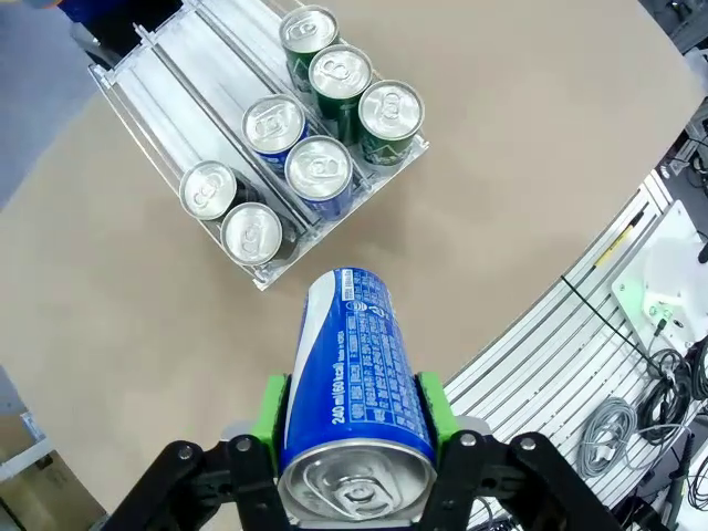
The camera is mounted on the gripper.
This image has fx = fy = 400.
The depth of the point at x=69, y=408 is 44.6 centimetres.
The point at x=302, y=94 has a depth from the camera of 42.6 centimetres.
Seen from the camera, the point at x=43, y=431 lies at a depth of 44.6 centimetres.
By my estimate, the point at x=75, y=280 is 44.2 centimetres from the camera.
